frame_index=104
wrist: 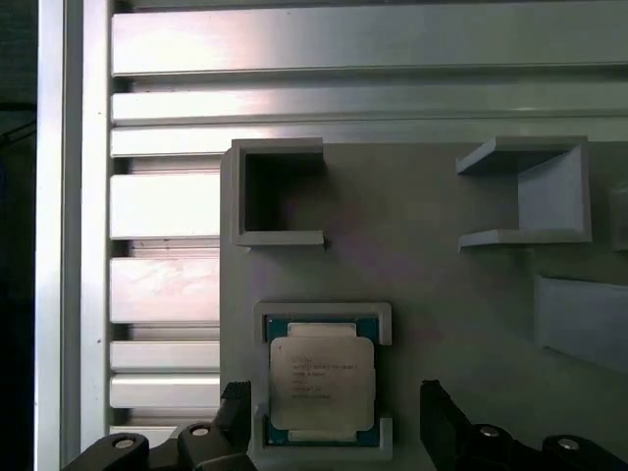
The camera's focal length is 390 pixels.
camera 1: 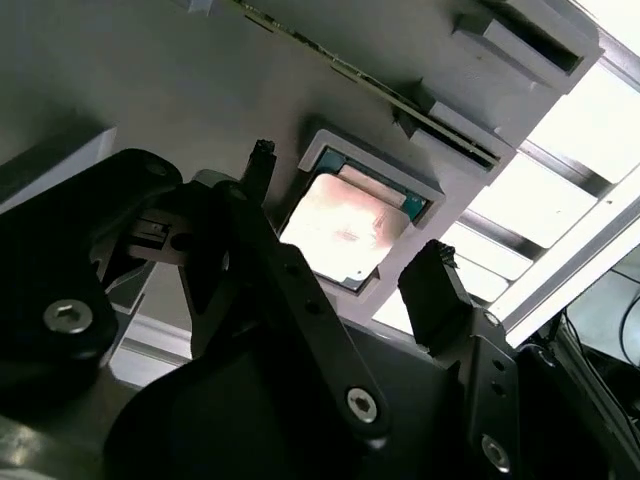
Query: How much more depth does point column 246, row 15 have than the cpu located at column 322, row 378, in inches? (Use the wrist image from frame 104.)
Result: Approximately 1.1 in.
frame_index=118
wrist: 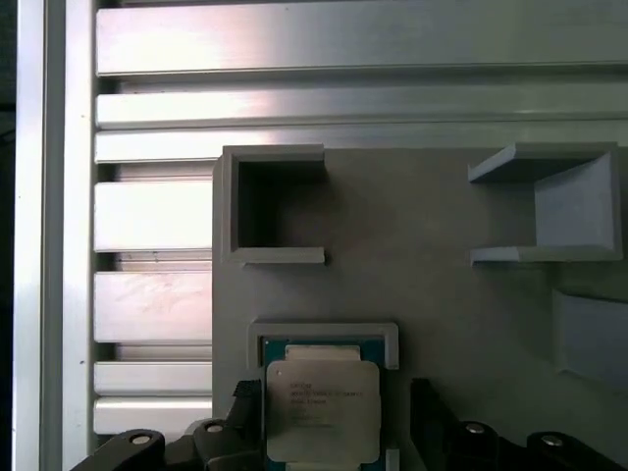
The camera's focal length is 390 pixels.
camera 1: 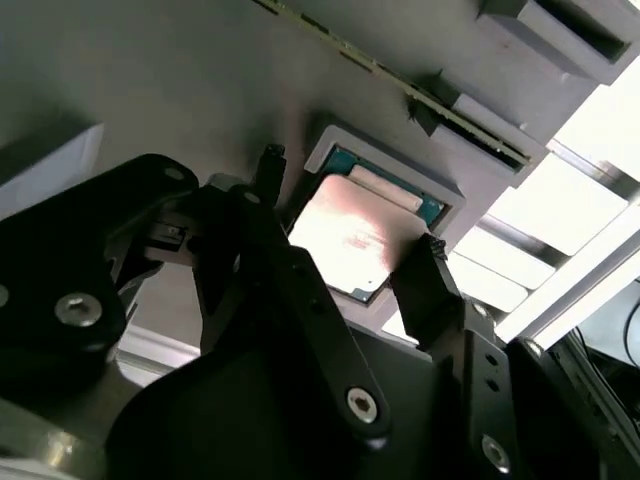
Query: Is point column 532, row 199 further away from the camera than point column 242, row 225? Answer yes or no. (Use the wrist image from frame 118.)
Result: yes
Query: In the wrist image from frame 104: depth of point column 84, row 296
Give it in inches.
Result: Estimated at 7.3 in.
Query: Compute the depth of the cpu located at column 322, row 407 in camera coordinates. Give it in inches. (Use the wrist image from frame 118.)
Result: 5.8 in from the camera.
